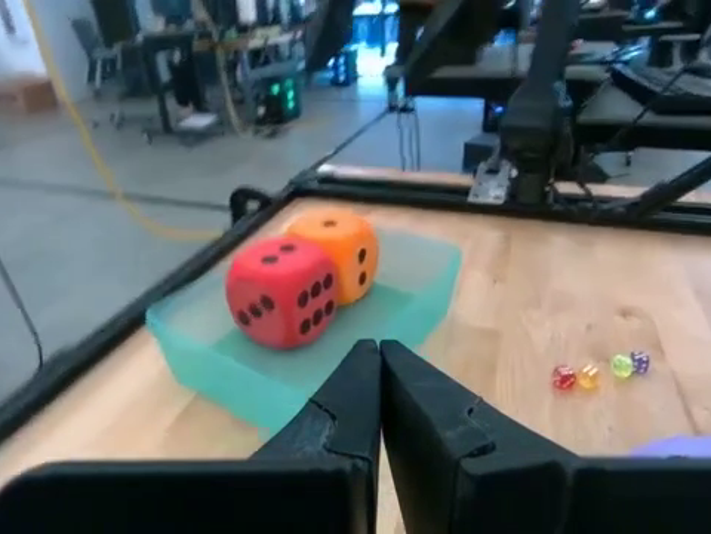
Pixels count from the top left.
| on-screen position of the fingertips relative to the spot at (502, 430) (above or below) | Above. |
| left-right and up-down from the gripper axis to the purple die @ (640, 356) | Right by 9.9 inches; down by 5.9 inches. |
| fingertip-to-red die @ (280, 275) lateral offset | Left by 2.2 inches. |
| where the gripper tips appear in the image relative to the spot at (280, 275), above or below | Below. |
